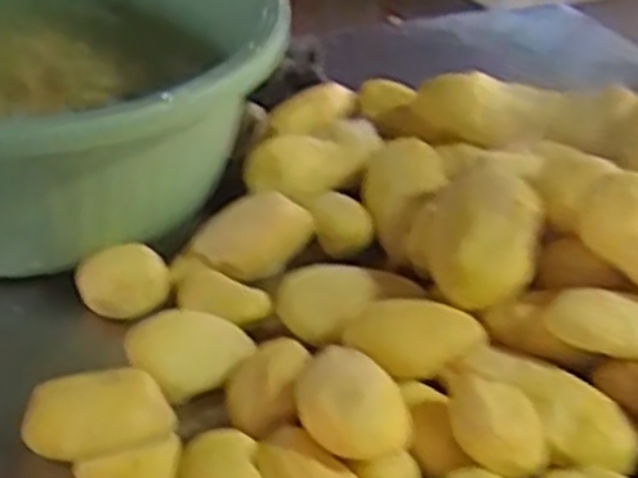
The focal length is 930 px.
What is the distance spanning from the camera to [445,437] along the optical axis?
566mm

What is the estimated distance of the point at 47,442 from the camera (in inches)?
21.09

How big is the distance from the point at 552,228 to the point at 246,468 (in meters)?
0.272

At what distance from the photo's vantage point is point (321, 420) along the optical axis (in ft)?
1.767

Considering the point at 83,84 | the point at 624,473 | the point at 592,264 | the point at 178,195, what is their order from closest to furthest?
the point at 624,473
the point at 592,264
the point at 178,195
the point at 83,84

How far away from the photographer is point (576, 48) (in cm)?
119.2

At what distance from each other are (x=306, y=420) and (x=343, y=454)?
30 mm

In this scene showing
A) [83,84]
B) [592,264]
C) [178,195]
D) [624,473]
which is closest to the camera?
[624,473]

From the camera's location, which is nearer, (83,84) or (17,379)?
(17,379)

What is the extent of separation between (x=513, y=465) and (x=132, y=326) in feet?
0.875

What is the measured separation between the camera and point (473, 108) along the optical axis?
2.659 feet

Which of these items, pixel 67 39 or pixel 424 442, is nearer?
pixel 424 442

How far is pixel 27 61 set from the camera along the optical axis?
32.55 inches

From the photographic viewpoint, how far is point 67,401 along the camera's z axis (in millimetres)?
550

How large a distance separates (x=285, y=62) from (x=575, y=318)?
45.1 centimetres

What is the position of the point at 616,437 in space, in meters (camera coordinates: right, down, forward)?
(0.181, 0.121, 0.573)

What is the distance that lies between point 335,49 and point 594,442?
64.0 cm

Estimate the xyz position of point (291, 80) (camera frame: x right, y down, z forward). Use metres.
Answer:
(-0.029, -0.156, 0.953)

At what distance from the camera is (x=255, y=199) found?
740 mm

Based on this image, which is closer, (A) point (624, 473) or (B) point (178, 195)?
(A) point (624, 473)

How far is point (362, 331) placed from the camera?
618 millimetres

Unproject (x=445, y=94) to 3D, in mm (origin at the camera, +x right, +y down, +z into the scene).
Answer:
(108, -123, 842)

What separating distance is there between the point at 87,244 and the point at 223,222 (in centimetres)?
11.3
